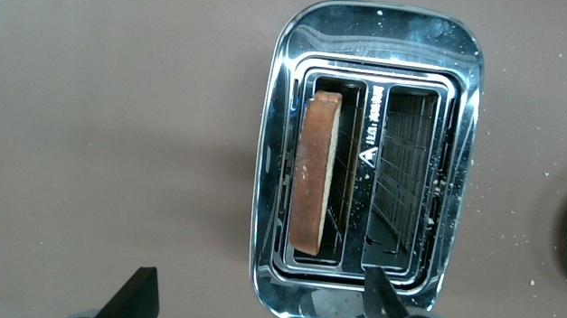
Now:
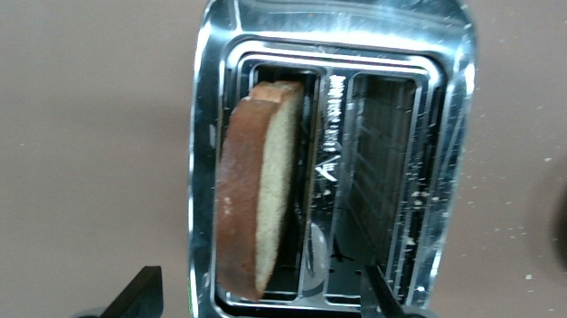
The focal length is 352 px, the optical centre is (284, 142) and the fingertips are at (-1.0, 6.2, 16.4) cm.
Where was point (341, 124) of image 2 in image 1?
[379, 123]
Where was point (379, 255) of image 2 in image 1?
[402, 239]
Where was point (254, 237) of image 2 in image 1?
[322, 196]
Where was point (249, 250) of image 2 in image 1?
[318, 206]
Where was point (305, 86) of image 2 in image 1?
[345, 99]
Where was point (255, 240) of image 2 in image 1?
[322, 199]
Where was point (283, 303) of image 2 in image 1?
[328, 269]
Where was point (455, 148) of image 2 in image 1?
[467, 145]
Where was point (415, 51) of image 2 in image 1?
[437, 70]
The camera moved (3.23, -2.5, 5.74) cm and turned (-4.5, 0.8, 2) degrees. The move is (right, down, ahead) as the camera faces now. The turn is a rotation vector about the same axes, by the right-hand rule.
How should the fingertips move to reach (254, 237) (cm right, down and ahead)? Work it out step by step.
Same point in image 1: (322, 196)
Lens distortion: small
With the camera's turn undone = (322, 196) rotated by (4.5, -0.8, -2) degrees = (318, 167)
Shift in y = 167 − 237 = -70 px
Pixels from centre = 167 − 142 = 25 px
Depth = (focal length × move down − pixels from centre × move ahead) / shift = (352 × (-2.5) − 25 × 5.74) / (-70) = (-880 − 143.5) / (-70) = -1023.5 / (-70) = 14.6 cm
Right of the camera = (x − centre x) × depth / focal length = (254 − 284) × 14.6 / 352 = -1.2 cm
Down from the camera = (y − centre y) × depth / focal length = (237 − 142) × 14.6 / 352 = 3.9 cm
From the fingertips = (right, down, depth) − fingertips = (-1.2, 3.9, 14.6) − (-1.0, 6.2, 16.4) = (-0.2, -2.3, -1.8) cm
Between the fingers? no
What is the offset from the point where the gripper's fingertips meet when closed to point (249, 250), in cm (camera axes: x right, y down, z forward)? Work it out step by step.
Same point in image 1: (318, 206)
Lens distortion: small
With the camera's turn undone = (318, 206) rotated by (4.5, -0.8, -2) degrees = (314, 177)
Shift in y = 177 − 250 = -73 px
Pixels from centre = 177 − 142 = 35 px
Depth = (focal length × move down − pixels from centre × move ahead) / shift = (352 × (-2.5) − 35 × 5.74) / (-73) = (-880 − 200.9) / (-73) = -1080.9 / (-73) = 14.8 cm
Right of the camera = (x − centre x) × depth / focal length = (249 − 284) × 14.8 / 352 = -1.5 cm
Down from the camera = (y − centre y) × depth / focal length = (250 − 142) × 14.8 / 352 = 4.5 cm
From the fingertips = (right, down, depth) − fingertips = (-1.5, 4.5, 14.8) − (-1.0, 6.2, 16.4) = (-0.5, -1.7, -1.6) cm
Between the fingers? maybe
